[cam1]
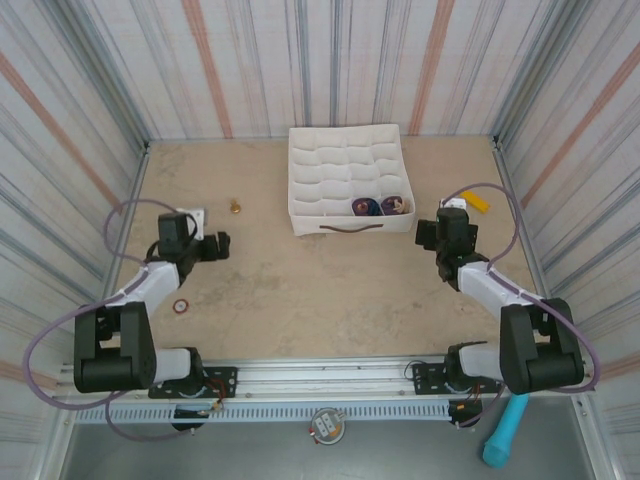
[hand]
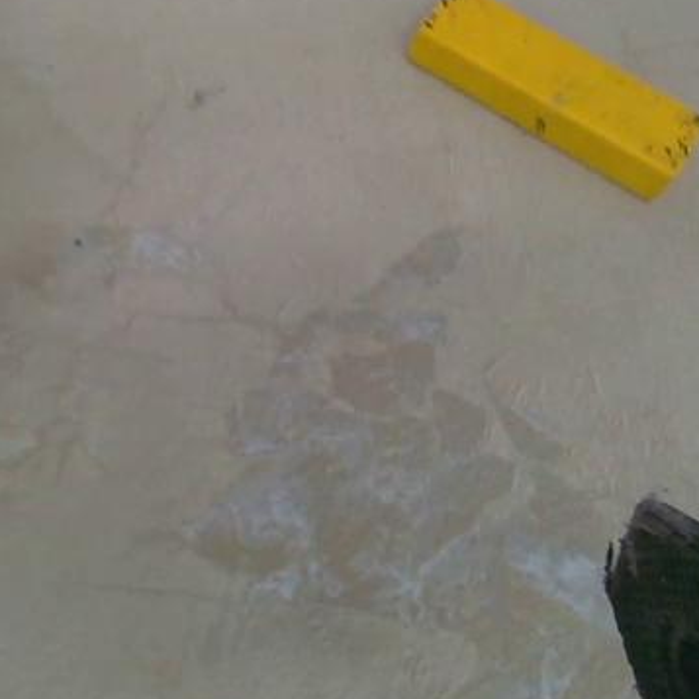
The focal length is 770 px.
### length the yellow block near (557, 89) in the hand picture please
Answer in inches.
3.6 inches

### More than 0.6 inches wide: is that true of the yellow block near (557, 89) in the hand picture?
Yes

